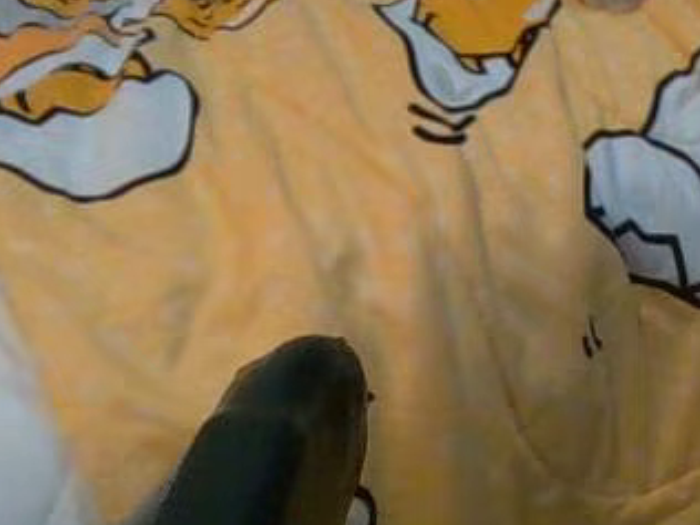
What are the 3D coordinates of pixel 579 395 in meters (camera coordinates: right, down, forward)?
(0.117, 0.068, 0.451)

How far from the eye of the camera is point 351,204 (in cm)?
44.4

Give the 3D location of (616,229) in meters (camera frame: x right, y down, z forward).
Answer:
(0.141, -0.018, 0.468)

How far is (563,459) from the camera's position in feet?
1.466

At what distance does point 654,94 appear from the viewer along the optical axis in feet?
1.698

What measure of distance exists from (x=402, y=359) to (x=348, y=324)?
2.8 centimetres

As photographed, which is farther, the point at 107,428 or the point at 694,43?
the point at 694,43

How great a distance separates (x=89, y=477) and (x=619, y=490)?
0.279 metres

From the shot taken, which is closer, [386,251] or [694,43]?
[386,251]

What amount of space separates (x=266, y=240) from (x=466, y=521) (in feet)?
0.529

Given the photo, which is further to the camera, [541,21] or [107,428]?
[541,21]

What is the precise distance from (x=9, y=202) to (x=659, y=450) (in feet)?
1.215

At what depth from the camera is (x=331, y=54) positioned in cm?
54.4

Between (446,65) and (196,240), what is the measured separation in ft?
0.616

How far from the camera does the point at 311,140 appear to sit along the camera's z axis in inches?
19.11

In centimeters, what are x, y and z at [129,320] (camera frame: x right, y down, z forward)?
(-9.5, 2.6, 41.8)

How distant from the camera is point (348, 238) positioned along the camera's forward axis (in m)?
0.430

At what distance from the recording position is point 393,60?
1.730 feet

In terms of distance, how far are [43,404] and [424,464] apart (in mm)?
163

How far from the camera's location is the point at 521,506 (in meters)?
0.441

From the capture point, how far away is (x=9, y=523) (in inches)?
14.55
